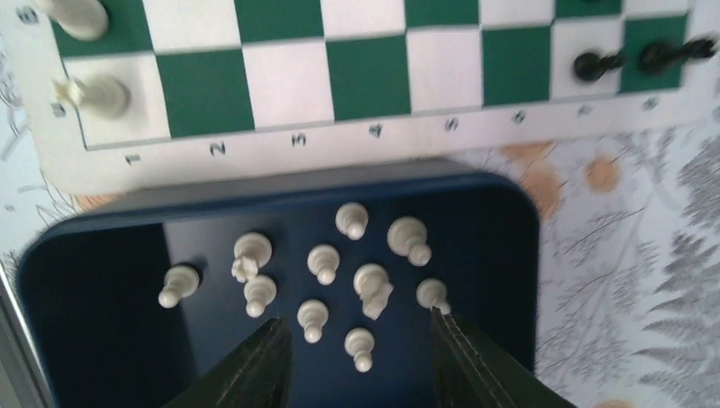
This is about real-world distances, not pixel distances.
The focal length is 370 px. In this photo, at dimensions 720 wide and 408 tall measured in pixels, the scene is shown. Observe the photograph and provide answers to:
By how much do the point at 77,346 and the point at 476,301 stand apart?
0.187m

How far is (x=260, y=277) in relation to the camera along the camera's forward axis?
0.182 m

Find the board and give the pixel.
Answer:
(364,69)

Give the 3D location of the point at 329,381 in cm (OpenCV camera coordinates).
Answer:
(-1.8, 9.8, 20.5)

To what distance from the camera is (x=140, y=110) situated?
0.526ft

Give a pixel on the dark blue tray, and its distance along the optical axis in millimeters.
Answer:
(102, 297), 158 millimeters

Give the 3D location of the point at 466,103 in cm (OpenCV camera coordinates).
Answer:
(5.1, -5.1, 17.8)

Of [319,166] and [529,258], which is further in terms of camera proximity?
[319,166]

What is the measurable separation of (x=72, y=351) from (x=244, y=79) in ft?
0.420

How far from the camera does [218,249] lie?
0.179 metres

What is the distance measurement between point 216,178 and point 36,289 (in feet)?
0.251

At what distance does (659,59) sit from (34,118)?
0.292m

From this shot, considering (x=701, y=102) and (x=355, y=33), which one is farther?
(x=701, y=102)

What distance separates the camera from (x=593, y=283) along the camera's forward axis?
215 mm

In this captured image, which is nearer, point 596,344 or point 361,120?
point 361,120

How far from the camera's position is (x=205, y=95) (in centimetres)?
16.3

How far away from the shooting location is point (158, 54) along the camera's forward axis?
15.7cm

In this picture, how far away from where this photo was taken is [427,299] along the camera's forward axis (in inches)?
7.60

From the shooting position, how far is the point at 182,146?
0.166 m
